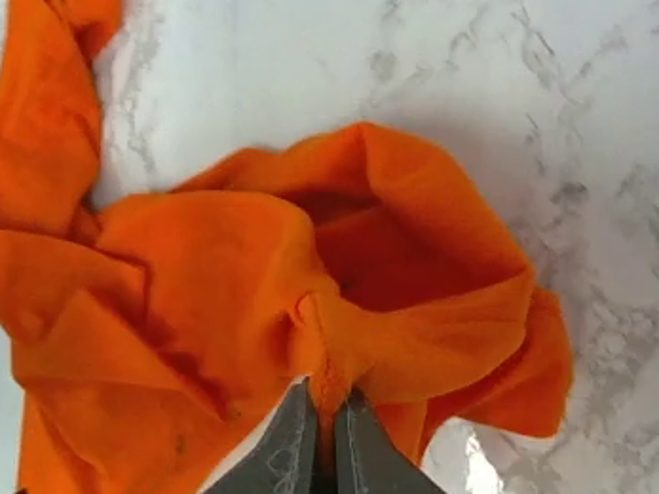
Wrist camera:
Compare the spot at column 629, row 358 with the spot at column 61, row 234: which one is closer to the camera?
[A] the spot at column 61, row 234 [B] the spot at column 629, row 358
[B] the spot at column 629, row 358
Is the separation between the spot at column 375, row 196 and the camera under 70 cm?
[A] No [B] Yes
[B] Yes
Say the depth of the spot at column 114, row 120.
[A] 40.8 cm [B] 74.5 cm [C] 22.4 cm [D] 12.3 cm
[A] 40.8 cm
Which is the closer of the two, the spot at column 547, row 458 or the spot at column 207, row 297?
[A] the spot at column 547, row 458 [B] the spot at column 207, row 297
[A] the spot at column 547, row 458
